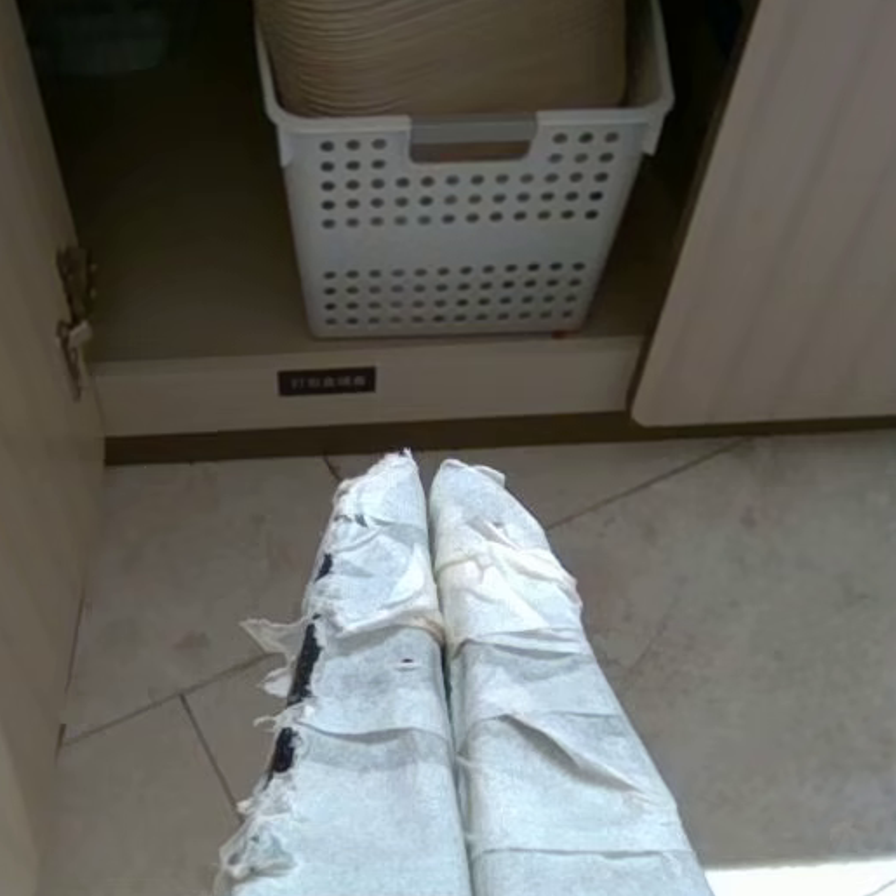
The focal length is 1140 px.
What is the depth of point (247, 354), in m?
0.870
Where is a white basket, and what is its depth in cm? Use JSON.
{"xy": [448, 246], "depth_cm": 80.5}
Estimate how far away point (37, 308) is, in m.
0.689
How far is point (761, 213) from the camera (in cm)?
69.6
